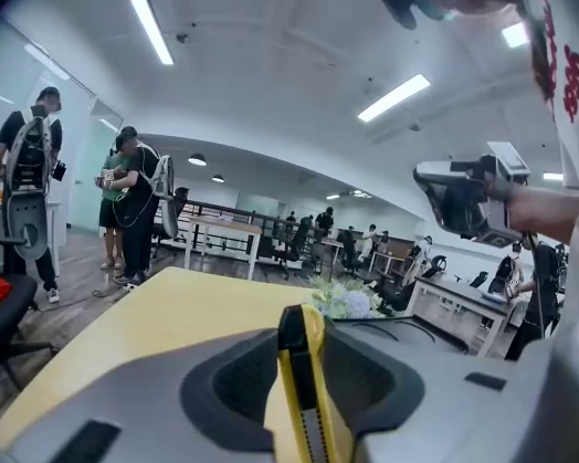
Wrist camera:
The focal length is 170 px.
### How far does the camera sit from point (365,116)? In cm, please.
209 cm

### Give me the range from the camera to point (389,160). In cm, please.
368 cm

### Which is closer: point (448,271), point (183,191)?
point (183,191)

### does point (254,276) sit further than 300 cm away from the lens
no

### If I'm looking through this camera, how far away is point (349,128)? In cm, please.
334 cm

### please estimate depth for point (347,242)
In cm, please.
337 cm

